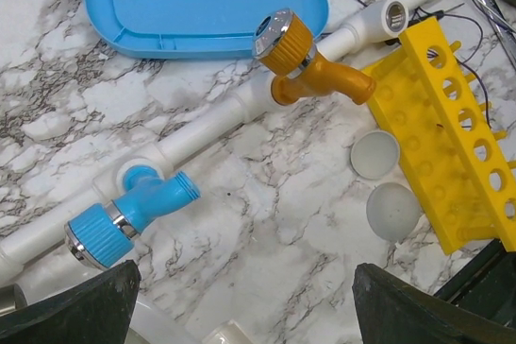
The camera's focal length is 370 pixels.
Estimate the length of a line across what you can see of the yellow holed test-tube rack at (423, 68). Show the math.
Real size ~ 20.9 cm
Edges: (401, 48), (496, 237)
Size in pixels = sqrt((496 - 401)**2 + (237 - 48)**2) = 212 px
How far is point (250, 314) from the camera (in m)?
0.37
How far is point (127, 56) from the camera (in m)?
0.35
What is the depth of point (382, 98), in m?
0.41
